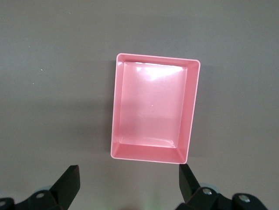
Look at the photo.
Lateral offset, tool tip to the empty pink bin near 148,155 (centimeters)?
The arm's lateral step to align the jaws with the empty pink bin near 148,155 is 4.1 centimeters right.
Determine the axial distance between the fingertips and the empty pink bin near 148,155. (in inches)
To be level with the empty pink bin near 148,155, the gripper must still advance 15.1 inches.
